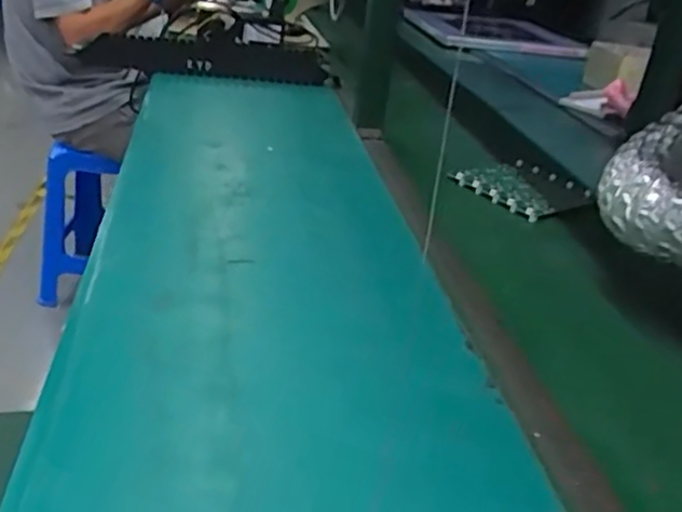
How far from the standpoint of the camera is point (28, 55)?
157.6 centimetres

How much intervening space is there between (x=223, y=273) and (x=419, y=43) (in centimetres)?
144.4

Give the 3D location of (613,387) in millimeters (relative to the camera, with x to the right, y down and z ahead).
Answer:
(208, 100, 530)

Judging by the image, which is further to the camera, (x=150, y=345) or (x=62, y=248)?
(x=62, y=248)

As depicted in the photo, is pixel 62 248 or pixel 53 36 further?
pixel 62 248

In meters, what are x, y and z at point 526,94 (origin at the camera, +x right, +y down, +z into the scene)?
(0.373, -0.325, 1.402)

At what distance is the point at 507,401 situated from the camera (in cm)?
47.6

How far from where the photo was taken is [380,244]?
65.4 centimetres

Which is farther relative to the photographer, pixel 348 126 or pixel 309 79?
pixel 309 79

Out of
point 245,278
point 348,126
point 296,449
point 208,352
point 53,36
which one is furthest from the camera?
point 53,36

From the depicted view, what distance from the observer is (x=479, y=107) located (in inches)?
48.04

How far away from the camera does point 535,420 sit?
459 mm

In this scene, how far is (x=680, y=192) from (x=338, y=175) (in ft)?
1.284

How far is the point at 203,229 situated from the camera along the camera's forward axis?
2.151 feet

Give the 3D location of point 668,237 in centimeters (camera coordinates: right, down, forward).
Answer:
(25.0, -1.4, 53.2)

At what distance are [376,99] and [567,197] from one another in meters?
0.568

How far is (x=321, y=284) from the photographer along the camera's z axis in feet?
1.910

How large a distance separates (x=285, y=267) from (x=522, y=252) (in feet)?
0.858

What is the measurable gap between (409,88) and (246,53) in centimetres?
32.9

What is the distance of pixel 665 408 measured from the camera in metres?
0.506

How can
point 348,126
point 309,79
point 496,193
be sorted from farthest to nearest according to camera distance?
1. point 309,79
2. point 348,126
3. point 496,193

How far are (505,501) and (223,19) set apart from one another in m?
1.186

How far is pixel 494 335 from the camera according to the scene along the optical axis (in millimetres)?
549
